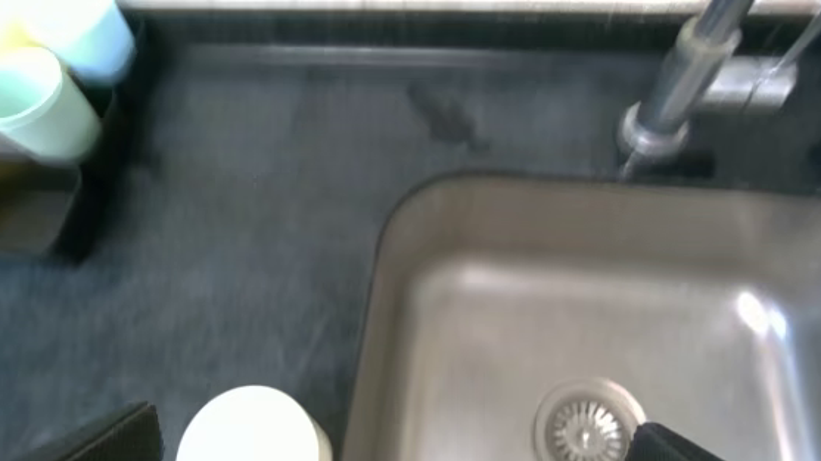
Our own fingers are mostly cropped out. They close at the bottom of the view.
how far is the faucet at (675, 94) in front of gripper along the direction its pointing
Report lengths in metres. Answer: 0.305 m
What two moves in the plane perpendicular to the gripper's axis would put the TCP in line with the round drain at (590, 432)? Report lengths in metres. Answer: Right 0.187 m / down 0.284 m
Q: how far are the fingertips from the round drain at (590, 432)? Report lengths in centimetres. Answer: 43.5 cm
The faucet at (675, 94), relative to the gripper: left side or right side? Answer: Right
